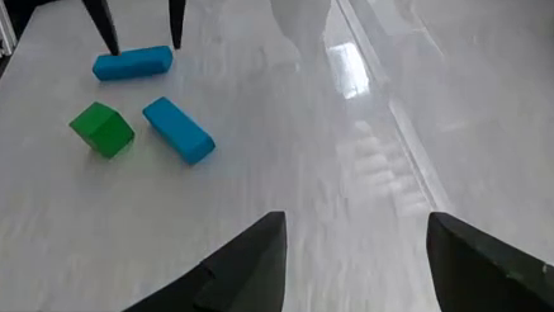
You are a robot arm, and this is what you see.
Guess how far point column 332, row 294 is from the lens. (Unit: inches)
9.3
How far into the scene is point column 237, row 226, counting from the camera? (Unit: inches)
11.2
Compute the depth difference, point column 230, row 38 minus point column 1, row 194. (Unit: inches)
2.5
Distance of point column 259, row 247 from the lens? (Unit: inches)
3.2
